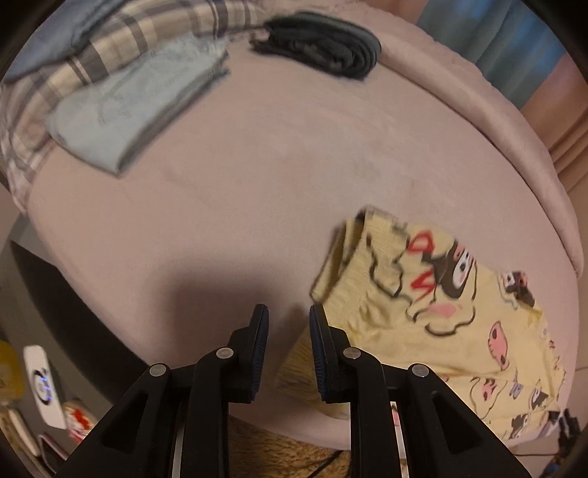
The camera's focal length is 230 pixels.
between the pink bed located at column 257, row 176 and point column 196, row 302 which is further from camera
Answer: the pink bed located at column 257, row 176
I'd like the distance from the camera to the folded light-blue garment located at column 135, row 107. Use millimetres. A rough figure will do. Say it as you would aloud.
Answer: one hundred fifty-seven millimetres
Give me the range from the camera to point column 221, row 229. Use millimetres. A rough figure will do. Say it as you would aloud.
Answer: one hundred fifty-nine millimetres
